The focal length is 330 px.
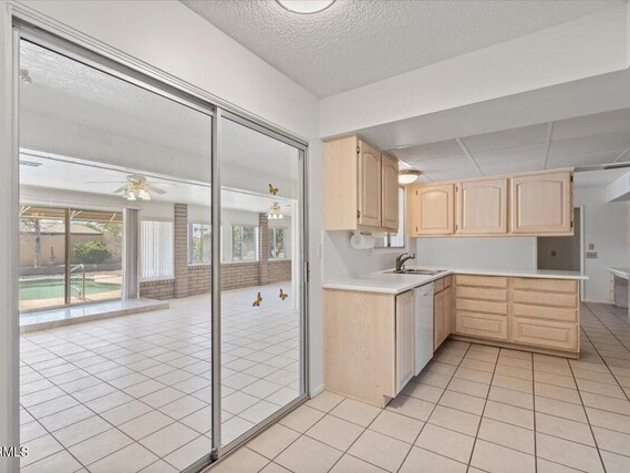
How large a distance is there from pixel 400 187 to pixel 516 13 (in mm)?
3041

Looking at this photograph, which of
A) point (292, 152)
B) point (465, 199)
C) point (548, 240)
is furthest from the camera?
point (548, 240)

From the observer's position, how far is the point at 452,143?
340cm

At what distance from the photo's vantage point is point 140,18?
58.4 inches

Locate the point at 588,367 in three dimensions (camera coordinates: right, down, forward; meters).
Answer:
(2.70, 1.29, 3.36)

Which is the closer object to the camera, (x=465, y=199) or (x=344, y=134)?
(x=344, y=134)

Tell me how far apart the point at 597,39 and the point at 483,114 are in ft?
2.16

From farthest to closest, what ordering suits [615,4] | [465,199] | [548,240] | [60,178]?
[548,240], [465,199], [615,4], [60,178]

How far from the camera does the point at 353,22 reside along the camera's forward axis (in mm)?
1863

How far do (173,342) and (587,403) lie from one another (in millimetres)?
3054

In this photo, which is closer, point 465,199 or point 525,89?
point 525,89

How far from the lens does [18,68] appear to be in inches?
44.5

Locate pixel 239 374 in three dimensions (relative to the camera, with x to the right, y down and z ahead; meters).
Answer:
(-0.53, 0.98, 2.32)

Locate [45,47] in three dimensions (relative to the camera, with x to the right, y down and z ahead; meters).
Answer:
(-1.03, -0.72, 1.22)

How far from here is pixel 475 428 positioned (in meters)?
2.24

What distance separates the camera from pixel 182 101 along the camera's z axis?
177 cm

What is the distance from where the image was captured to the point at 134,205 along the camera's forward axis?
5.38 feet

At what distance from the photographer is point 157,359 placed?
68.9 inches

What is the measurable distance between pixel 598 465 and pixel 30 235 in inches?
119

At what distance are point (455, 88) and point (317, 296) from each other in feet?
5.96

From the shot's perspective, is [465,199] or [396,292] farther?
[465,199]

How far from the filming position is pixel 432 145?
3474mm

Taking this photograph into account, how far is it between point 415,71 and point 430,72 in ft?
0.35
